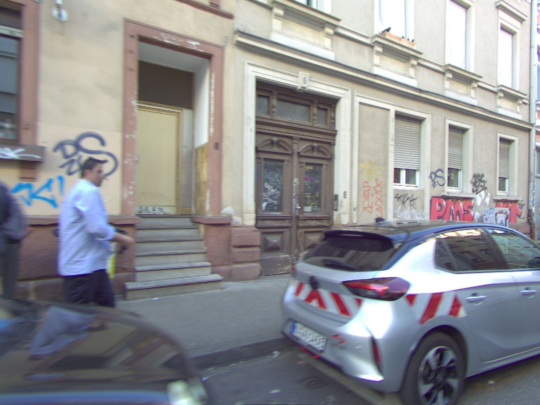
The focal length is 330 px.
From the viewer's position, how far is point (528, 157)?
12.3m

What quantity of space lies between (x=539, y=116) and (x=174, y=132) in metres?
13.2

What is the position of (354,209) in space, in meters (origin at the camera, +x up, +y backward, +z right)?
(-0.15, -7.49, 1.92)

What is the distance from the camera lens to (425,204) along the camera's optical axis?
865cm

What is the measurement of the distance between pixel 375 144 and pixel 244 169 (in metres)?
3.56

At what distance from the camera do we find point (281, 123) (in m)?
6.61

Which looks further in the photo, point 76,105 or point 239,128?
point 239,128

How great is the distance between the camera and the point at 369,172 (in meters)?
7.71

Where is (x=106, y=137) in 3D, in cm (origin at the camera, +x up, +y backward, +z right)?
(93, -503, -243)

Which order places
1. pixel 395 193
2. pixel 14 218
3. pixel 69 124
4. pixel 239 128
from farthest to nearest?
pixel 395 193
pixel 239 128
pixel 69 124
pixel 14 218

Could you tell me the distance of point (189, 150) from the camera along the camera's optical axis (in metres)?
6.65

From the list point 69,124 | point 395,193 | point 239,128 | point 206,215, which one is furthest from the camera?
point 395,193

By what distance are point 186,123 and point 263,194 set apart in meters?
2.03

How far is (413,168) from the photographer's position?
8.82 meters

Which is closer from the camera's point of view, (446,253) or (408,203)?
(446,253)

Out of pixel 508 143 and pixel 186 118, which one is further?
pixel 508 143

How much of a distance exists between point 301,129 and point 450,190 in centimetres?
494

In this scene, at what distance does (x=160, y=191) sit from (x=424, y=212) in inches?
259

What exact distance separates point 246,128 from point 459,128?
7131 millimetres

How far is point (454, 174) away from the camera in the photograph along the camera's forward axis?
32.4ft

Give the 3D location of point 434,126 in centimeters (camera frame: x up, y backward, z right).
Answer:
(197, -888, 445)

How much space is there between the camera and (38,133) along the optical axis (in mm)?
4600

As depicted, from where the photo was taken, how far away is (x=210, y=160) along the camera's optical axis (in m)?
5.77
